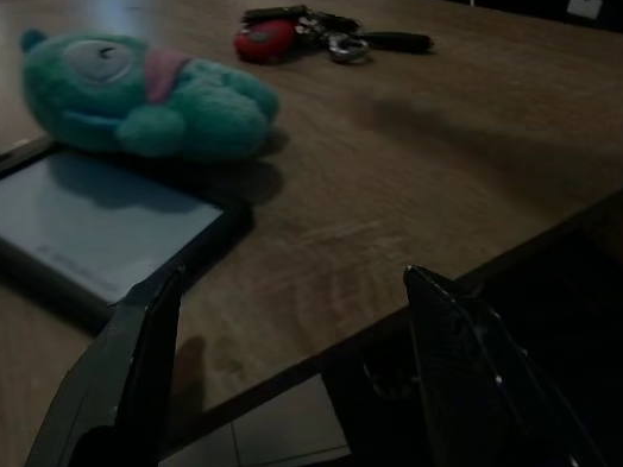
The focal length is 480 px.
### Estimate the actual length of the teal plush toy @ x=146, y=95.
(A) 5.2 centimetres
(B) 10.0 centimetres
B

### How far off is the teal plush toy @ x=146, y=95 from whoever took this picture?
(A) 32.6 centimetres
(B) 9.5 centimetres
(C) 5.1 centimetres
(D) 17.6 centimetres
D

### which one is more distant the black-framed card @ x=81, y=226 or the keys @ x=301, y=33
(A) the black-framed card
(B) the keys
B

